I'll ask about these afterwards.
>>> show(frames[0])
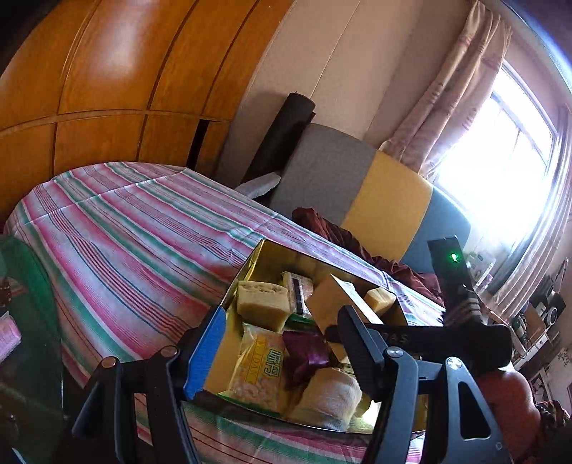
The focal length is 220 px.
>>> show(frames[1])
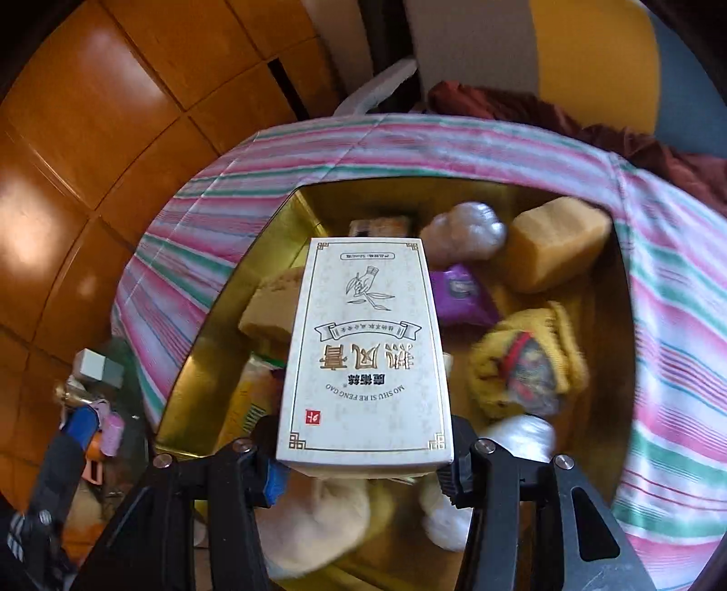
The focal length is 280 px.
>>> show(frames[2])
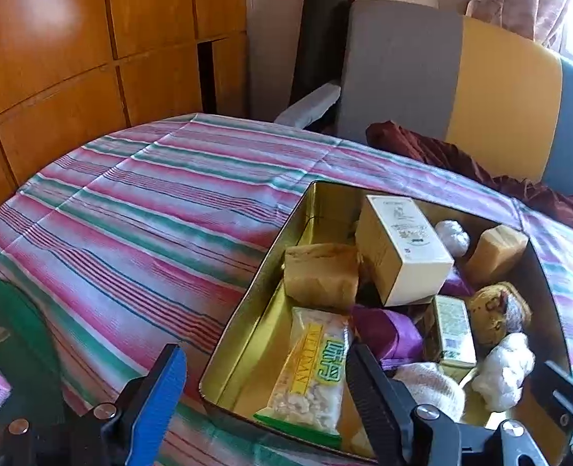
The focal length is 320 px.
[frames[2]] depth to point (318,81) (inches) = 41.4
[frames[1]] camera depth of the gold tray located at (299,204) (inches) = 9.9
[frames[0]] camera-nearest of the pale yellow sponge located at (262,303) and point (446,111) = pale yellow sponge located at (262,303)
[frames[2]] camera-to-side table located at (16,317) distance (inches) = 10.0
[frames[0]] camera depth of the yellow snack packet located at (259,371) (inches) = 7.4
